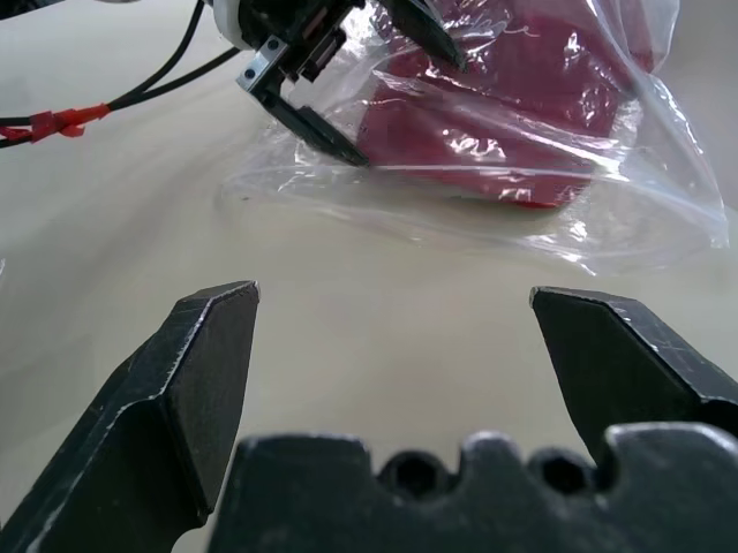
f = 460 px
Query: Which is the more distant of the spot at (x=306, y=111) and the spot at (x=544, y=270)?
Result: spot at (x=306, y=111)
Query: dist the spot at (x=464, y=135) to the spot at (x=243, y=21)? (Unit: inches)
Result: 4.9
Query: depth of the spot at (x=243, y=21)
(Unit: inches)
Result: 8.8
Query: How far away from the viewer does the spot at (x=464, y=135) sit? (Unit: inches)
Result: 9.4
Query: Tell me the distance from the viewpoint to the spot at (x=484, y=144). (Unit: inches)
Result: 9.2
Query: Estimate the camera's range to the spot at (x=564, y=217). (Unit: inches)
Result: 8.5
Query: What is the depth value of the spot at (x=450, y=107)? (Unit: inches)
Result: 9.6
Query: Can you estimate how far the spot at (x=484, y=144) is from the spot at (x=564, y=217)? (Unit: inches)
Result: 2.1
